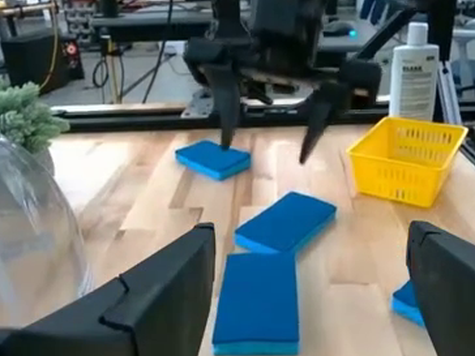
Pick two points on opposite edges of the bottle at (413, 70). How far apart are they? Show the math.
Real size ~ 6.9 cm
Edges: (392, 68), (438, 73)
Apparent size = sqrt((438 - 392)**2 + (73 - 68)**2) = 46 px
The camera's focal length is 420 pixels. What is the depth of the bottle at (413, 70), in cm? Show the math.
Depth = focal length * real size / apparent size = 420 * 6.9 / 46 = 63.0 cm
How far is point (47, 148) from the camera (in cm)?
51.8
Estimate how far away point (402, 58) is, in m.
0.609
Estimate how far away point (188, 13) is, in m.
1.236
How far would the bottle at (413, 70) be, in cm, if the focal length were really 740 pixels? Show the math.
Depth = focal length * real size / apparent size = 740 * 6.9 / 46 = 111.0 cm
